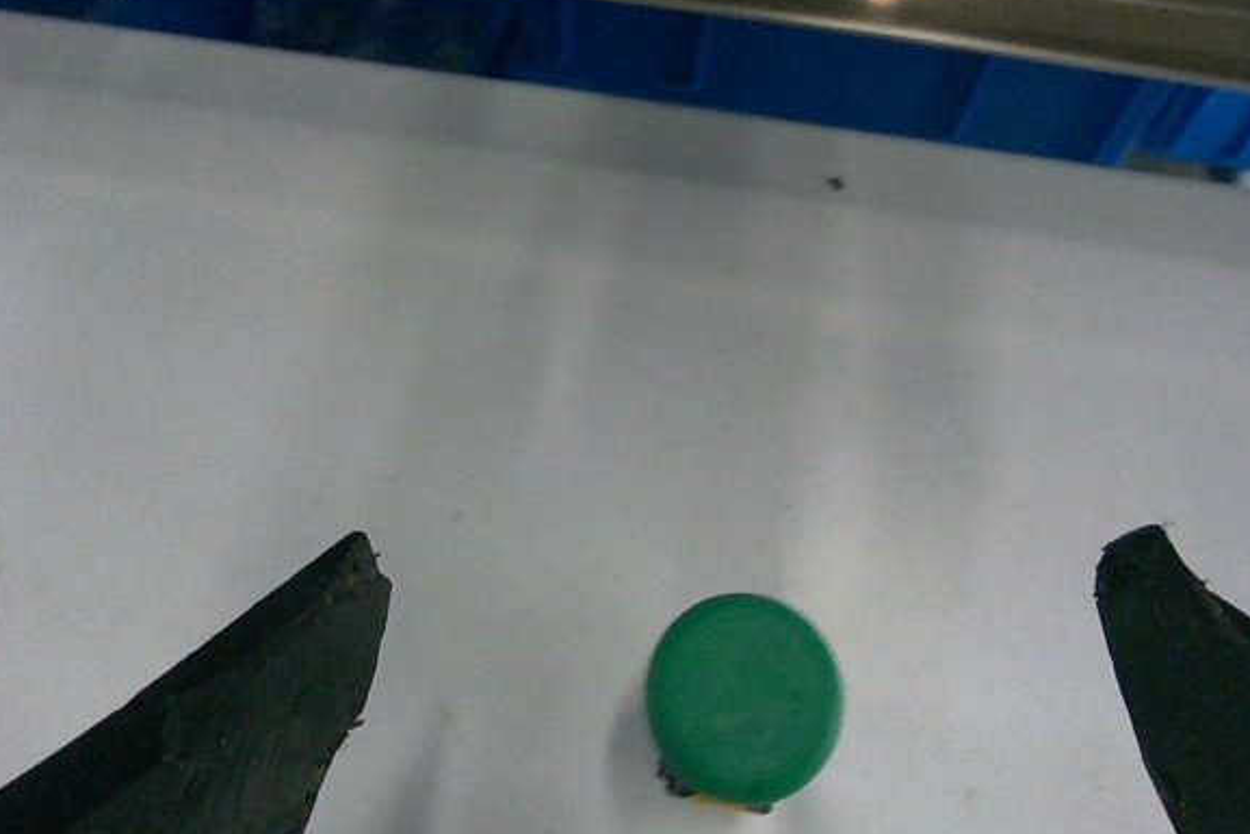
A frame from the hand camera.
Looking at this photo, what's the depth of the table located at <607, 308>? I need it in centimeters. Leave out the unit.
28.3

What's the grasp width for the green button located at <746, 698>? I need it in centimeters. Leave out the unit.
3.5

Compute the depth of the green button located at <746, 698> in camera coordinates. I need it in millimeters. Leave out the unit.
158

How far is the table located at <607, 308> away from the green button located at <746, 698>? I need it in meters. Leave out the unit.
0.152

